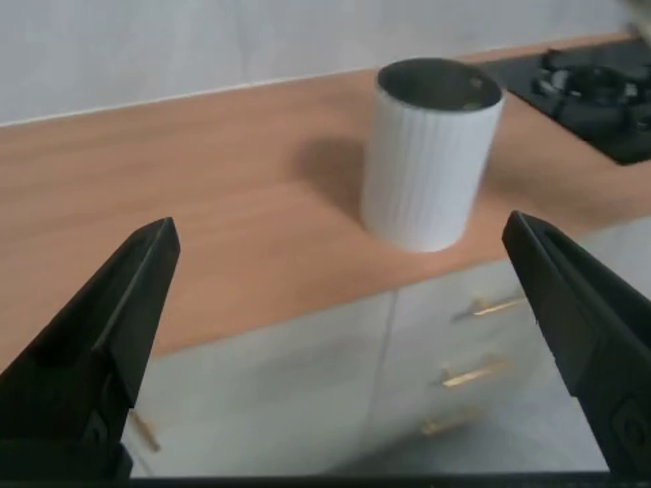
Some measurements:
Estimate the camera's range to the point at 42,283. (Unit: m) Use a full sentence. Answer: From the viewpoint of this photo, the point at 42,283 is 0.536 meters away.
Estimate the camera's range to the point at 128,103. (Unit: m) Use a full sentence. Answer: From the viewpoint of this photo, the point at 128,103 is 0.896 meters away.
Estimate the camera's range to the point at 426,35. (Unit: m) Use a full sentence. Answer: From the viewpoint of this photo, the point at 426,35 is 1.052 meters away.
